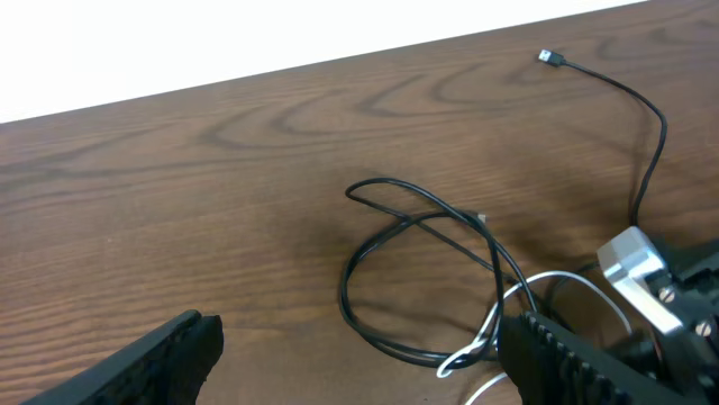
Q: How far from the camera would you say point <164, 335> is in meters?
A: Around 0.075 meters.
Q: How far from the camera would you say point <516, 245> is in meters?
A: Around 0.356 meters.
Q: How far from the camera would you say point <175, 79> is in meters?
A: Around 0.479 meters.
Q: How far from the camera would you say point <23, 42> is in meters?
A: Around 0.402 meters.
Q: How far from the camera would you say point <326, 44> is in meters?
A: Around 0.487 meters.
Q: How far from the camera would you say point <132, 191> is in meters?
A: Around 0.410 meters.
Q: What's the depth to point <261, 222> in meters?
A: Approximately 0.383 meters.
